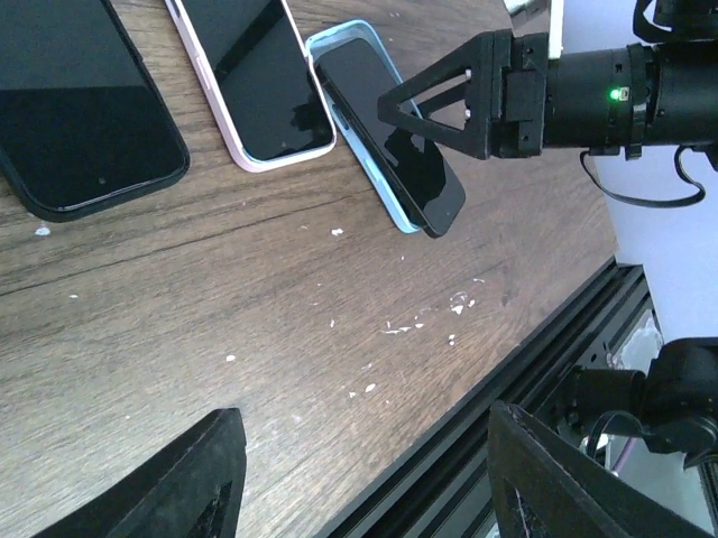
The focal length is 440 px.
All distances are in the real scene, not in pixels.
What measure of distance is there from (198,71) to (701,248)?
669mm

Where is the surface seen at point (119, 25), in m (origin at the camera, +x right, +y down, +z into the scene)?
(-0.116, -0.118, 0.207)

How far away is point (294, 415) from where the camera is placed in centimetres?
25.1

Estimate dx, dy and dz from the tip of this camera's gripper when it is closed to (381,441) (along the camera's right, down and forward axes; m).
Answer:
(0.012, 0.077, 0.195)

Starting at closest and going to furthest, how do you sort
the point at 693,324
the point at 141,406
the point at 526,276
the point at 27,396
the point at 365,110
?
the point at 27,396 < the point at 141,406 < the point at 365,110 < the point at 526,276 < the point at 693,324

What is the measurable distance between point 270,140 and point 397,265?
0.414 ft

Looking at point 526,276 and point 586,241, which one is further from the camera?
point 586,241

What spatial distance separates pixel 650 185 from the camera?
2.012ft

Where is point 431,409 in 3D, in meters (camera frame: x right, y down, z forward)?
(0.050, 0.101, 0.325)

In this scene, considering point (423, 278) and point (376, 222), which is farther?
point (423, 278)

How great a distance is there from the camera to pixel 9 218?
0.589ft

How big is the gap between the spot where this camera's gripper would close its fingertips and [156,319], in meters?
0.154

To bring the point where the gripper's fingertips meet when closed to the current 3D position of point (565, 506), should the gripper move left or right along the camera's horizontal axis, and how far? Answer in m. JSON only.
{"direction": "right", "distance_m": 0.027}

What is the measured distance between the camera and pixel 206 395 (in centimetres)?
22.1

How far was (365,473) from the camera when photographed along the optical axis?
27.7 cm

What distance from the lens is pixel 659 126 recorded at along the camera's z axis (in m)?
0.246

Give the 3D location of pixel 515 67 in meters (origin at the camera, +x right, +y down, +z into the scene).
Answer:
(0.085, -0.114, 0.243)

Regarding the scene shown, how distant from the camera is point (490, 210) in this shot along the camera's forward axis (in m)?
0.415

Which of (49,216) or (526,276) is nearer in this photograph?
(49,216)

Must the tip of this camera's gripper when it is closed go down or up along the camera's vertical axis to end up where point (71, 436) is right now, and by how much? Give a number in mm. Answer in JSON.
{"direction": "down", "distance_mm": 34}

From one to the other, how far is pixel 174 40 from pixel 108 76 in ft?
0.173

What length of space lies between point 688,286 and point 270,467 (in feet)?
2.150

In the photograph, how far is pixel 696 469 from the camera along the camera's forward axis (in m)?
0.672

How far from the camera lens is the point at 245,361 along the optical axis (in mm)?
237

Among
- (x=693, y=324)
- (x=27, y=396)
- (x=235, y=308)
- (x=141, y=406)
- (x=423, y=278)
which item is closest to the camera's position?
(x=27, y=396)

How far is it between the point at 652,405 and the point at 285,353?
314 millimetres

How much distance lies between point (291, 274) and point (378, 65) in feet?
0.577
